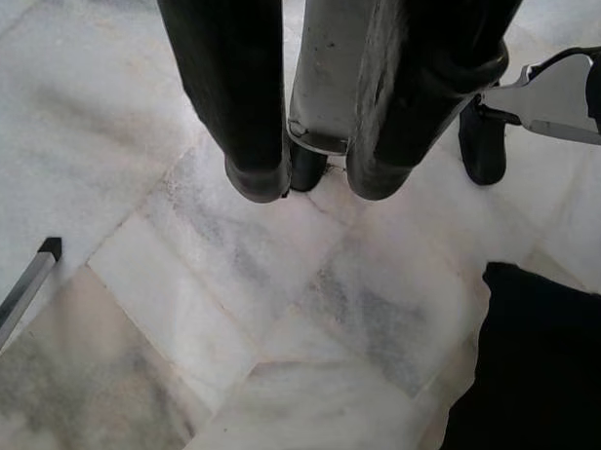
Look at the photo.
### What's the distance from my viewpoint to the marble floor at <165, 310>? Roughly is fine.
approximately 58 cm

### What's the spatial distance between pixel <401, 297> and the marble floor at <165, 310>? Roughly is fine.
approximately 36 cm

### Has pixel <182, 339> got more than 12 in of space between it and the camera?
yes

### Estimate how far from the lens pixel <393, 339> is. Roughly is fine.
approximately 60 cm

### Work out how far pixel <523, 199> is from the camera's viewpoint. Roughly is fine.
approximately 62 cm

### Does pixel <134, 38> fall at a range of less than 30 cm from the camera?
no

